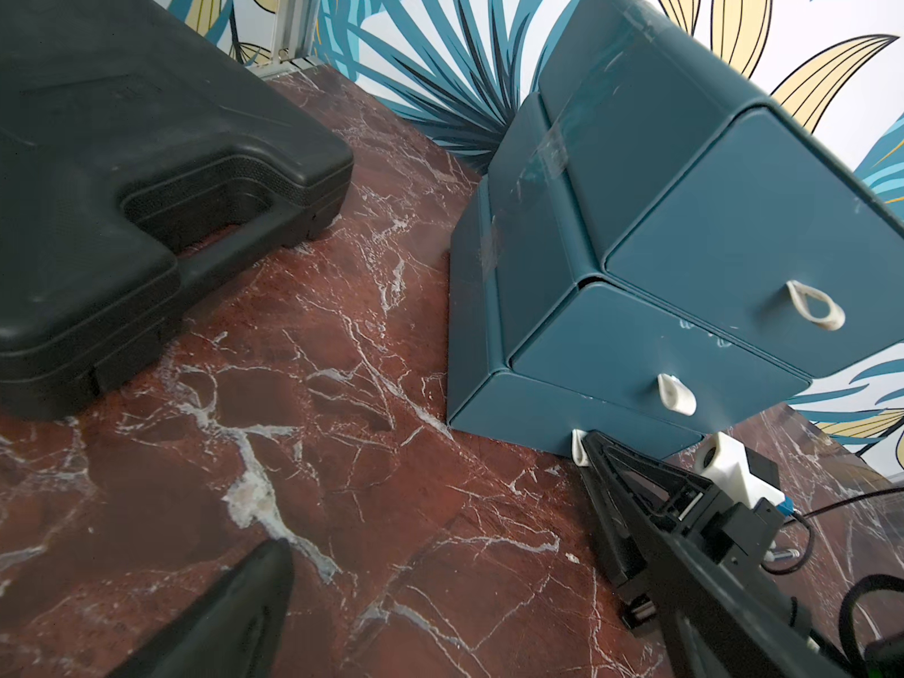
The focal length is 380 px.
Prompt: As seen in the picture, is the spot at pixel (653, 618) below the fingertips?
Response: Yes

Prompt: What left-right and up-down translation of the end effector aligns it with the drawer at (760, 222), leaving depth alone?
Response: 10.7 centimeters to the right, then 6.0 centimeters up

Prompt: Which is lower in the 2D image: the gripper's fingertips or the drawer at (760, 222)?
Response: The gripper's fingertips

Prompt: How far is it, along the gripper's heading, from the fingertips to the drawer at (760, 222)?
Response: Approx. 8.0 centimeters

